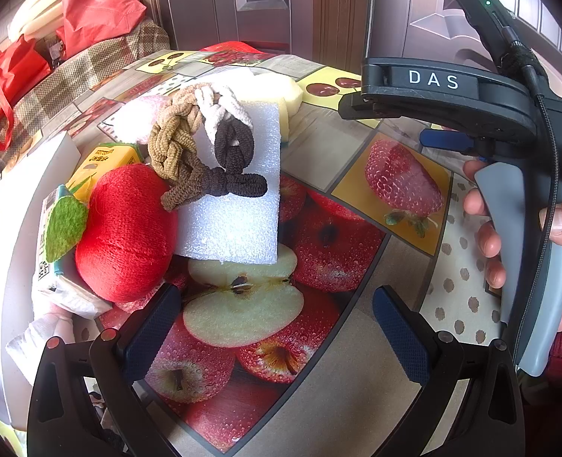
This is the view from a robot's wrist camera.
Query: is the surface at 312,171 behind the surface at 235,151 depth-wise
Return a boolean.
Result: true
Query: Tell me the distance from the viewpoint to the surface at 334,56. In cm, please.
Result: 35.4cm
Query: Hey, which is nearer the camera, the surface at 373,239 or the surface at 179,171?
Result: the surface at 179,171
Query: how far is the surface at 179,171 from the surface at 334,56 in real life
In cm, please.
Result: 43.5cm
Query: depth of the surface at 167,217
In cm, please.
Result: 9.2cm
